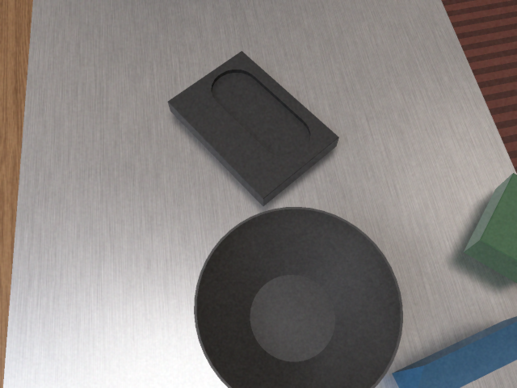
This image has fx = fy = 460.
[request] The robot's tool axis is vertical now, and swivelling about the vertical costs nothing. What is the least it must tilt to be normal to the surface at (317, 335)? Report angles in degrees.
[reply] 0
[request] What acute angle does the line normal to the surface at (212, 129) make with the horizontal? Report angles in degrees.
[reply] 90
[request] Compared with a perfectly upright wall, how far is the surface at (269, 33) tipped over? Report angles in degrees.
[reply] 90
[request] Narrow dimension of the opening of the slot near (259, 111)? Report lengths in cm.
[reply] 4.0
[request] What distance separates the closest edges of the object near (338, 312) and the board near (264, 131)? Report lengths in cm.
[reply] 3.6
